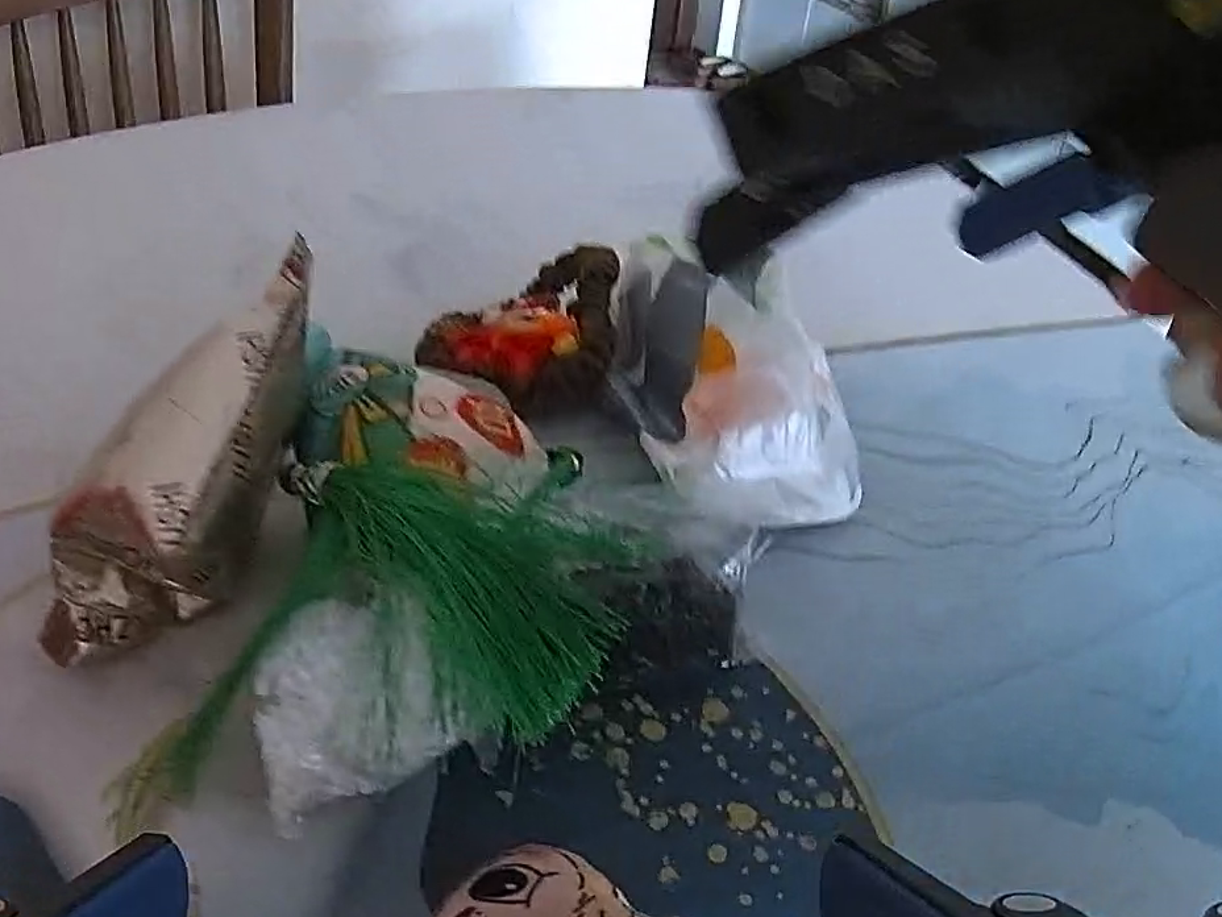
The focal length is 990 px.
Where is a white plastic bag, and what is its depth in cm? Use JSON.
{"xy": [768, 451], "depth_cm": 24.4}
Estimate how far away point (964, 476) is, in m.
0.303
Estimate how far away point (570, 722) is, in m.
0.229
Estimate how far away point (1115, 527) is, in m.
0.293
